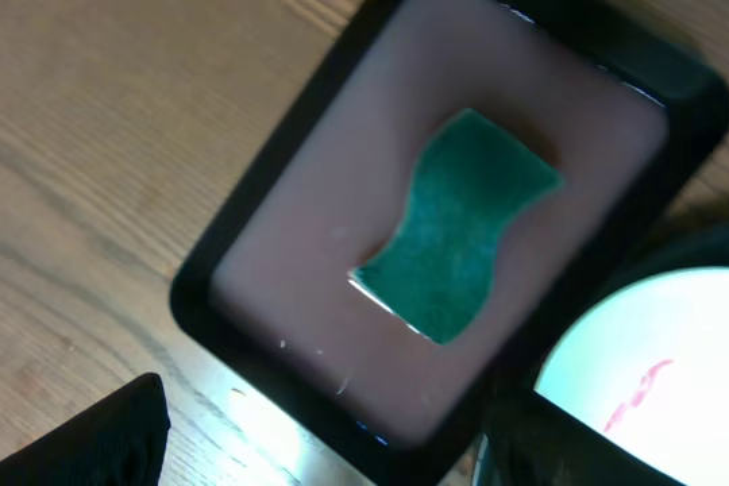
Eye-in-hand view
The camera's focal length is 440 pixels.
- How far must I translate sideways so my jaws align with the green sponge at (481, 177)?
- 8.4 cm right
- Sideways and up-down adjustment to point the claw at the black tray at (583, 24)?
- 13.9 cm right, then 7.5 cm up
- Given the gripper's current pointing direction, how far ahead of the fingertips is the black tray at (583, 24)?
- around 19.3 cm
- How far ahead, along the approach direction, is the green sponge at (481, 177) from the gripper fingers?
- around 15.8 cm
